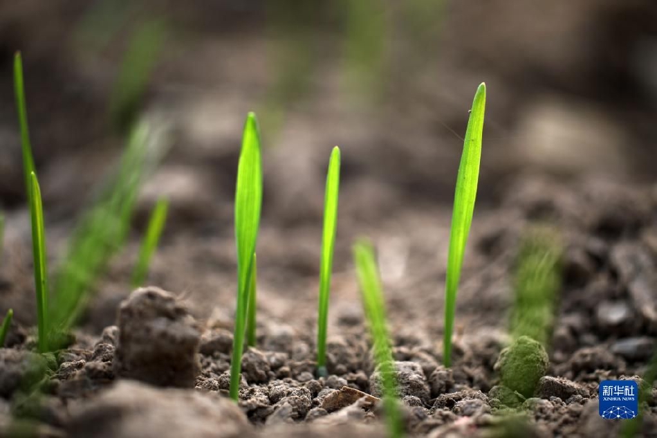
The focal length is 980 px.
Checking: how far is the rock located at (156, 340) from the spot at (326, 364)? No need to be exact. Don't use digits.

Five centimetres

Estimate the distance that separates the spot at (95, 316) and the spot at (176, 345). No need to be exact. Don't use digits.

Eight centimetres

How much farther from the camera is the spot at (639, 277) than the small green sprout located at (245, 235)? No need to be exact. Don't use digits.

Five centimetres

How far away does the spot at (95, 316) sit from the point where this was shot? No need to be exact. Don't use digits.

Twenty-three centimetres

